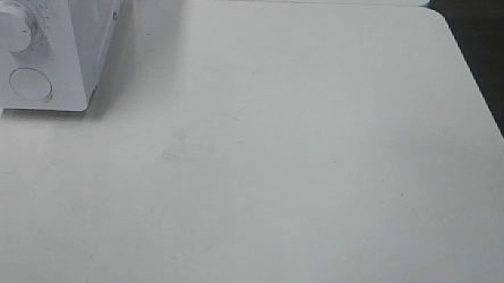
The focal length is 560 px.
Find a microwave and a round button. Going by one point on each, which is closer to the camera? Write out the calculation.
Microwave: pixel (8, 15), depth ~ 43.9 cm
Round button: pixel (31, 84), depth ~ 50.3 cm
Comparison: 43.9 < 50.3
Answer: microwave
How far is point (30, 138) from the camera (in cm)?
51.9
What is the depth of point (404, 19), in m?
0.67
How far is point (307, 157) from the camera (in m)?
0.51
